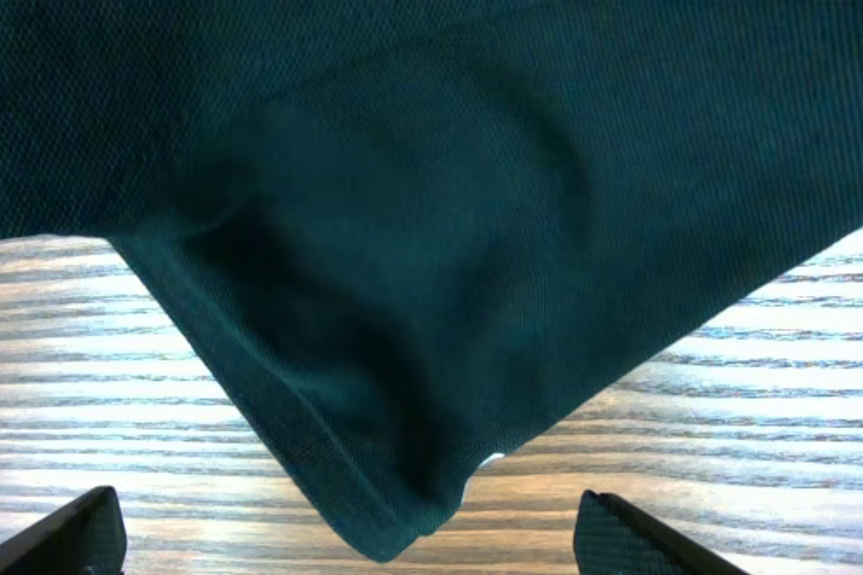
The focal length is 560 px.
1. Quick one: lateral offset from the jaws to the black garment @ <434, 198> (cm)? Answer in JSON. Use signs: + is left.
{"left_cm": -1.5}
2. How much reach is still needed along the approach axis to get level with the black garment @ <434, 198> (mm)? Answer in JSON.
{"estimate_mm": 45}
